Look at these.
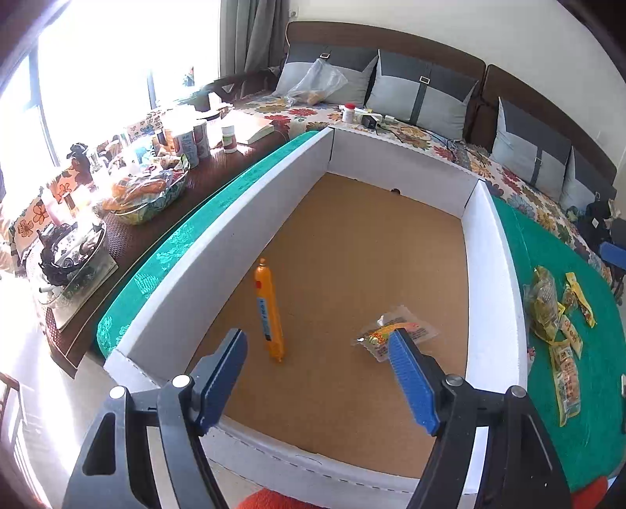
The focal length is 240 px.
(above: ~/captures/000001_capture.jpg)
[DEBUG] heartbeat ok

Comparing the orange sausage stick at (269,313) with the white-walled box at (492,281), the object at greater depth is the white-walled box.
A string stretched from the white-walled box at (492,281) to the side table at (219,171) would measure 0.669 m.
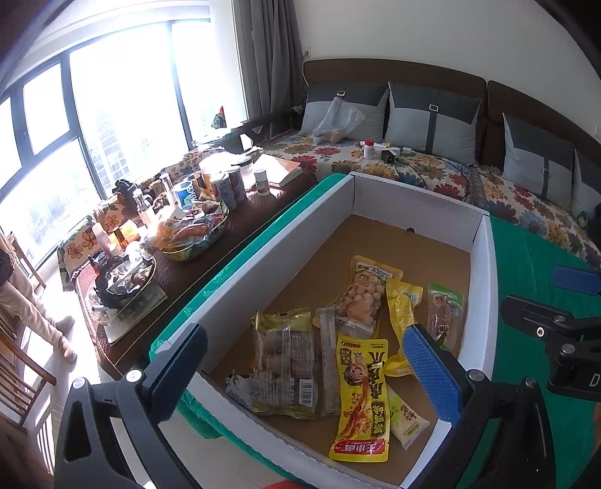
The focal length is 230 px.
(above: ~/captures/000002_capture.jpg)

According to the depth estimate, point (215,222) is 0.573 m from the camera.
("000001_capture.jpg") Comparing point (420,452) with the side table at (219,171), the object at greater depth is the side table at (219,171).
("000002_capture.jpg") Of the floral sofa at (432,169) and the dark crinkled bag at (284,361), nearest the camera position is the dark crinkled bag.
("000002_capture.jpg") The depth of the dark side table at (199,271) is 0.547 m.
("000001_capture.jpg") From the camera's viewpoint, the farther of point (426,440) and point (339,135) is point (339,135).
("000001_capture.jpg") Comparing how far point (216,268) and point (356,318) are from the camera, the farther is point (356,318).
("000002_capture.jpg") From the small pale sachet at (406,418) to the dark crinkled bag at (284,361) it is 0.166 m.
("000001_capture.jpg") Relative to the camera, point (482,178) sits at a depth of 0.340 m.
